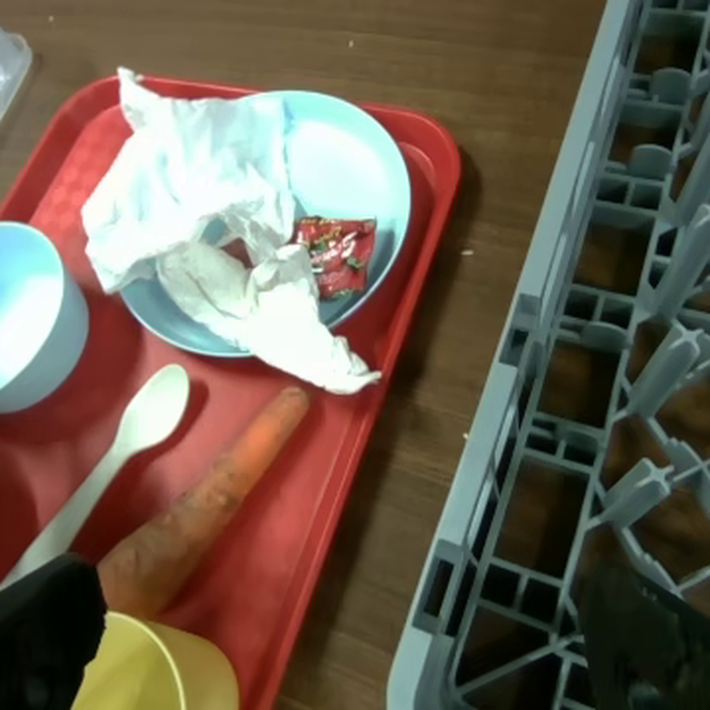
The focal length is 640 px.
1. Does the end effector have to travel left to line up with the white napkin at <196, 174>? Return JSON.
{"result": true}
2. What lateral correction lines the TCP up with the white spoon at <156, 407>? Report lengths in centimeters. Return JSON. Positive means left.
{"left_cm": 10.1}
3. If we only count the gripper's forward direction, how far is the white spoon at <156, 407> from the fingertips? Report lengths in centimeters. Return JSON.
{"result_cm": 23.6}
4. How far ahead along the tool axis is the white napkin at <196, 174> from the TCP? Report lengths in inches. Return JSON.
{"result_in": 12.5}
